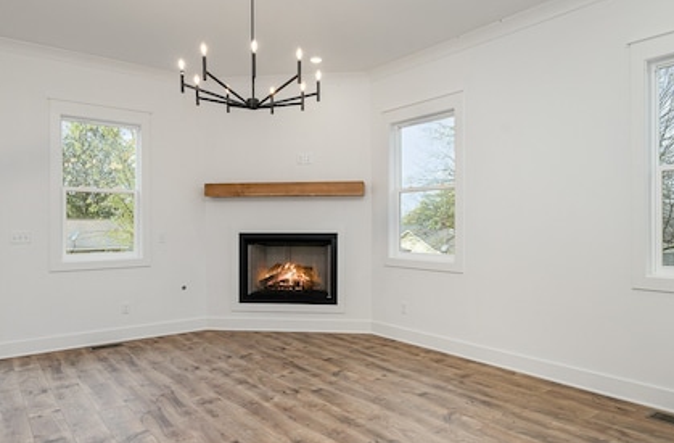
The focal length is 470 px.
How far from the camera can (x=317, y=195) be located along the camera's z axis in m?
5.13

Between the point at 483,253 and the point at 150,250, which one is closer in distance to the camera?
the point at 483,253

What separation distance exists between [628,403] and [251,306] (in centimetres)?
364

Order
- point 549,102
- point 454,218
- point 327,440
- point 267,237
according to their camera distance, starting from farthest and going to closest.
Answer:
point 267,237 → point 454,218 → point 549,102 → point 327,440

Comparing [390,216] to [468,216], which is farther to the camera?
[390,216]

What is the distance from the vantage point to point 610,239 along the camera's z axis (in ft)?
10.5

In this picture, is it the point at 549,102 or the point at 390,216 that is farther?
the point at 390,216

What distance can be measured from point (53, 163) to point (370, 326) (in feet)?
11.5

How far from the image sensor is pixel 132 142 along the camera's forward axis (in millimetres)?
5056

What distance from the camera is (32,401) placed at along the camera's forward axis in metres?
3.17

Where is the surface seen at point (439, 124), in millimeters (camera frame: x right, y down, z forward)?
(1003, -936, 4600)

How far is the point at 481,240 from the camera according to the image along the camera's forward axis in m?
4.05

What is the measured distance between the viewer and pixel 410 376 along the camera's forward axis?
365 centimetres

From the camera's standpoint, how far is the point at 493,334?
393 cm

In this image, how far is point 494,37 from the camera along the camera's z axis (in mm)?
3965

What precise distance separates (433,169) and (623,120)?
1.78 metres

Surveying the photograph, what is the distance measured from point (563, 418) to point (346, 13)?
10.6 ft

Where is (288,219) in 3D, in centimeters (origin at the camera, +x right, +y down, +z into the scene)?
(-53, -1, 525)

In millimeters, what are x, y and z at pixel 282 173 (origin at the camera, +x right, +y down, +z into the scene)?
(-607, -535, 5299)

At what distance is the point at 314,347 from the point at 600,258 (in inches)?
102

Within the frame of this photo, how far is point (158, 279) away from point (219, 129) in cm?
177

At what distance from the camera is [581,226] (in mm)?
3375

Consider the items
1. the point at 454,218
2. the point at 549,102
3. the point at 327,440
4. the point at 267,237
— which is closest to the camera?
the point at 327,440
